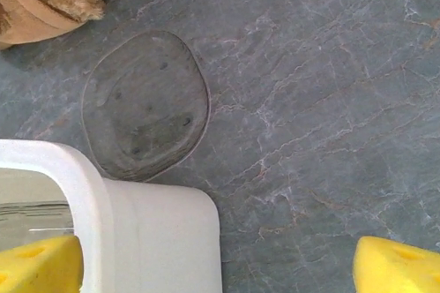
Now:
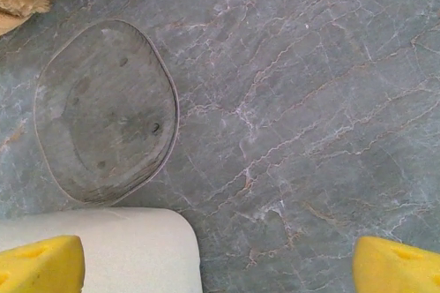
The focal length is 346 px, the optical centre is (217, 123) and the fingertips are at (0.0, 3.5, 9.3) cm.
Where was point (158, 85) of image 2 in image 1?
[193, 86]
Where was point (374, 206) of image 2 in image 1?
[365, 194]
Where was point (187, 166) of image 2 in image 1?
[211, 155]
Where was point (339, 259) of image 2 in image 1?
[333, 237]
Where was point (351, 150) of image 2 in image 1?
[349, 148]
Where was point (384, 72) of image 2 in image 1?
[378, 88]
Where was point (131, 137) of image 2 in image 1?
[165, 128]
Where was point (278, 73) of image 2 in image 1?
[293, 83]
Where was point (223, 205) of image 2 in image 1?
[239, 188]
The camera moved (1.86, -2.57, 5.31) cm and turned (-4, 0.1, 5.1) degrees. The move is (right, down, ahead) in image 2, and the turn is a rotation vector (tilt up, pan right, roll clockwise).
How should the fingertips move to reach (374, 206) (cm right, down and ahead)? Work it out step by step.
Match in image 1: (365, 194)
Lens distortion: small
With the camera's turn undone = (365, 194) rotated by (4, -0.1, -5.1) degrees = (367, 156)
Shift in y = 156 - 206 = -50 px
Pixels from centre = 156 - 123 = 33 px
Depth = (focal length · move down - pixels from centre · move ahead) / shift = (346 · (-2.57) - 33 · 5.31) / (-50) = (-889.22 - 175.23) / (-50) = -1064.45 / (-50) = 21.3 cm
Right of the camera = (x - centre x) · depth / focal length = (374 - 217) · 21.3 / 346 = 9.7 cm
Down from the camera = (y - centre y) · depth / focal length = (206 - 123) · 21.3 / 346 = 5.1 cm
Offset = (right, down, depth) - fingertips = (9.7, 5.1, 21.3) - (0.0, 3.5, 9.3) = (9.7, 1.6, 12.0) cm
Between the fingers? no
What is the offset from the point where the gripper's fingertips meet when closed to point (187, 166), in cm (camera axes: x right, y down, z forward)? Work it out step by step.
Match in image 1: (211, 155)
Lens distortion: small
With the camera's turn undone = (211, 155) rotated by (4, -0.1, -5.1) degrees = (212, 131)
Shift in y = 131 - 166 = -35 px
Pixels from centre = 131 - 123 = 8 px
Depth = (focal length · move down - pixels from centre · move ahead) / shift = (346 · (-2.57) - 8 · 5.31) / (-35) = (-889.22 - 42.48) / (-35) = -931.7 / (-35) = 26.6 cm
Right of the camera = (x - centre x) · depth / focal length = (187 - 217) · 26.6 / 346 = -2.3 cm
Down from the camera = (y - centre y) · depth / focal length = (166 - 123) · 26.6 / 346 = 3.3 cm
Offset = (right, down, depth) - fingertips = (-2.3, 3.3, 26.6) - (0.0, 3.5, 9.3) = (-2.3, -0.2, 17.3) cm
Between the fingers? no
